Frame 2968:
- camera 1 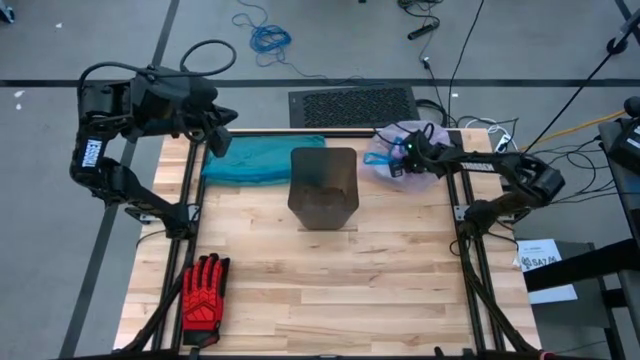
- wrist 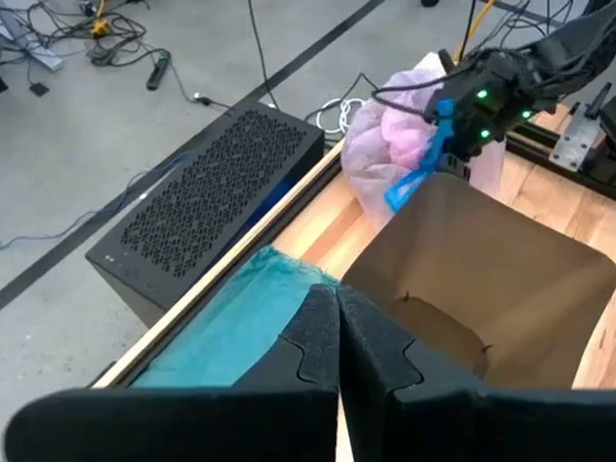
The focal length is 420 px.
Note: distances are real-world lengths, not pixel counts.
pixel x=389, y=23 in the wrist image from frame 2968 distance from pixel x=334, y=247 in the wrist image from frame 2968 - 2.14 m
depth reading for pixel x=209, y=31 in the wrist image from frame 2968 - 2.36 m
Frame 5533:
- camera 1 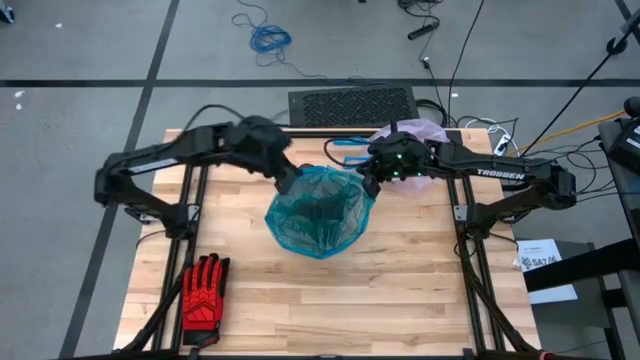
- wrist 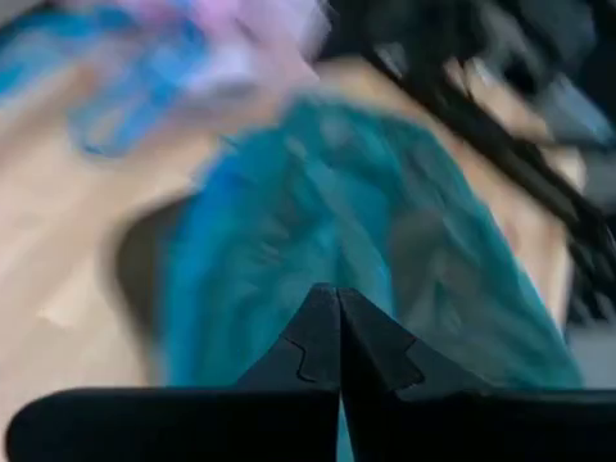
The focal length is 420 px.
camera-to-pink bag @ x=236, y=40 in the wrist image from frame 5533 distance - 0.43 m
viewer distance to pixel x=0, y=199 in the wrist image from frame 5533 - 0.35 m
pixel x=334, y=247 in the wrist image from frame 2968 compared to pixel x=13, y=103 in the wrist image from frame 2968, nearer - Pixel x=334, y=247 in the wrist image from frame 2968
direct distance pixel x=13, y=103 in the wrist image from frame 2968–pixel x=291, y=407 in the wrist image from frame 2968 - 2.56 m
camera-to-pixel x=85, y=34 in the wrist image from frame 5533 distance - 0.41 m
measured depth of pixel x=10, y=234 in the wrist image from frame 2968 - 1.60 m
